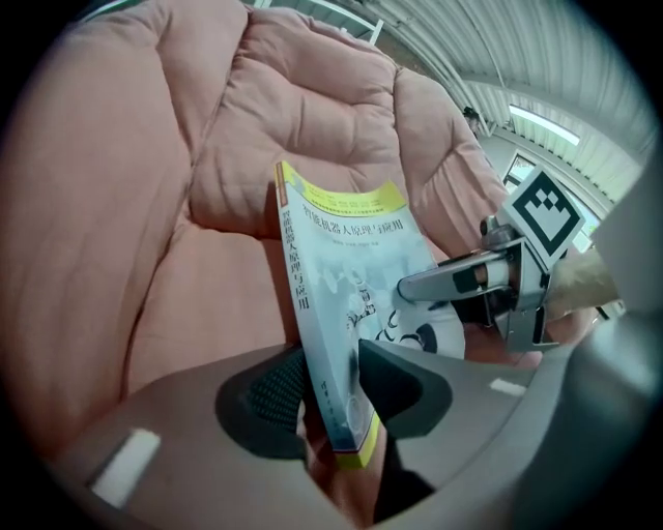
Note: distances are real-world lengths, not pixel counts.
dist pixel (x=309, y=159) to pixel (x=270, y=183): 10.0cm
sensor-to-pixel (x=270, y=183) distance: 16.9cm
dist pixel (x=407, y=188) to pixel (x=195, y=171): 34.9cm
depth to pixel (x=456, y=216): 21.1cm
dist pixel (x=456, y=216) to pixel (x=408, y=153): 16.8cm
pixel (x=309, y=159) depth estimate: 22.6cm
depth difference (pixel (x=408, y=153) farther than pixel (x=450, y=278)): 15.1cm
